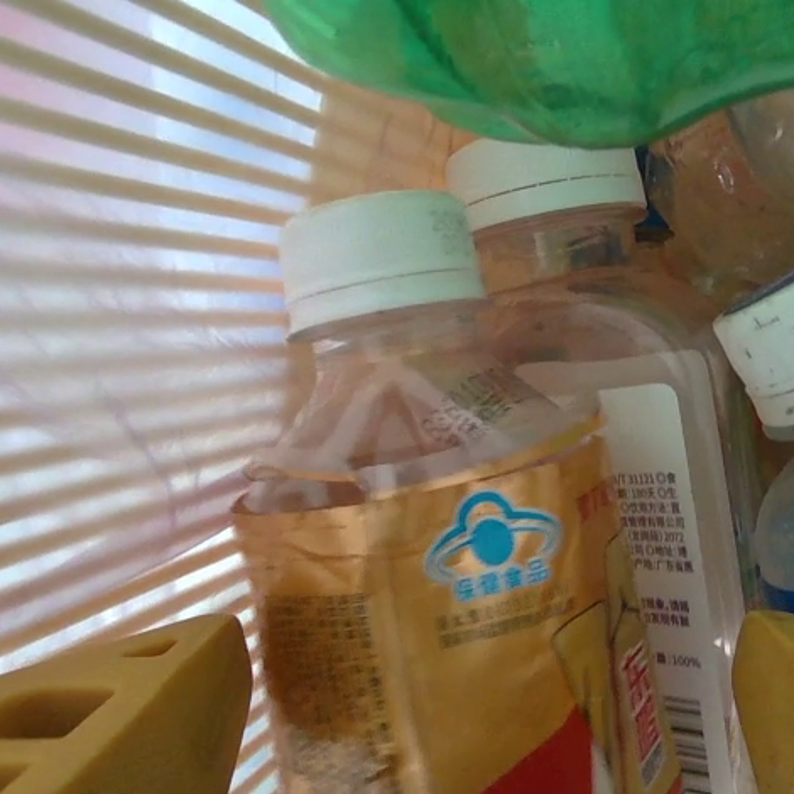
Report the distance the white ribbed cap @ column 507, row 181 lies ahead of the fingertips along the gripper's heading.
Around 2.5 inches
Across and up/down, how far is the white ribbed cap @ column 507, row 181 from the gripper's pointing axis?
Right by 0.1 inches and up by 2.1 inches
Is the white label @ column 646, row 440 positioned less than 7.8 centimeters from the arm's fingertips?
Yes
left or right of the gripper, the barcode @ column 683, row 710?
Right
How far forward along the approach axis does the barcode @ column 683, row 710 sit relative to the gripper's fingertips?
Around 0.6 inches
